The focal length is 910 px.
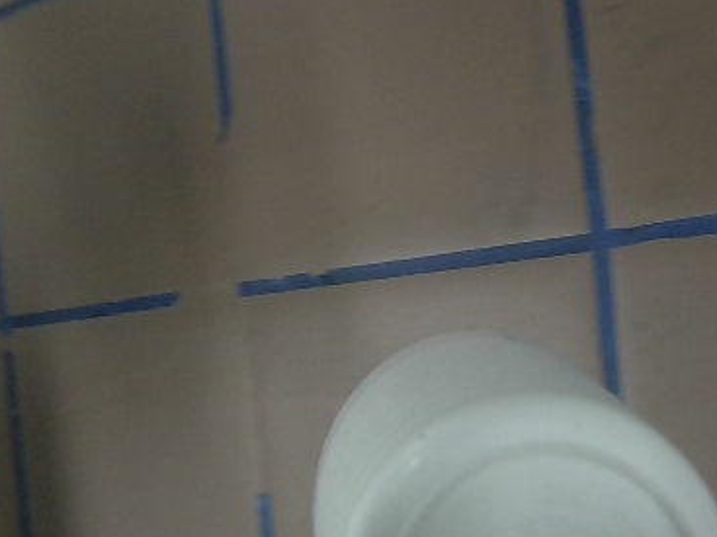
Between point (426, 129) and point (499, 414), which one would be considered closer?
point (499, 414)

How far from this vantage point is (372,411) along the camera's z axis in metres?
0.17

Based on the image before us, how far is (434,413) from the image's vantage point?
137 mm

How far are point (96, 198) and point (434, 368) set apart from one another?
0.56m

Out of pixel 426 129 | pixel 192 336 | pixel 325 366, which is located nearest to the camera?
pixel 426 129

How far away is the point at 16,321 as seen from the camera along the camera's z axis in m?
0.74

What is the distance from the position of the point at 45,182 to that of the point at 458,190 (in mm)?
347

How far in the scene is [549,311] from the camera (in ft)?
1.63

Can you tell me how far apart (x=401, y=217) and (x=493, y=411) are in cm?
41.8

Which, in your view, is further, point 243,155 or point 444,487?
point 243,155

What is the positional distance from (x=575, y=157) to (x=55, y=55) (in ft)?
1.35

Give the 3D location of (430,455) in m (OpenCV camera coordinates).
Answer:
(0.010, 0.027, 0.129)

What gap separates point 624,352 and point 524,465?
1.201ft

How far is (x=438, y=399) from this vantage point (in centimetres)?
14.2

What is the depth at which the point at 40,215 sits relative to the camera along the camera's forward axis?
0.72 metres

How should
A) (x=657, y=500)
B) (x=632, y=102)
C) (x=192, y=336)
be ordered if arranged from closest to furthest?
(x=657, y=500) → (x=632, y=102) → (x=192, y=336)

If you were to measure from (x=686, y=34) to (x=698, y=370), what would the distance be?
0.17m

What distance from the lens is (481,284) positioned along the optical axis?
0.52 m

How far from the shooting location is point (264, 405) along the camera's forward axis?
608mm

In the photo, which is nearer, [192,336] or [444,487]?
[444,487]

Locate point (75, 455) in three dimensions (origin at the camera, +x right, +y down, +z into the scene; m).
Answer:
(-0.213, 0.142, 0.709)

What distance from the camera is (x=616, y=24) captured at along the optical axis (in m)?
0.47

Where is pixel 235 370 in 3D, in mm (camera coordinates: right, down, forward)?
(-82, 68, 620)
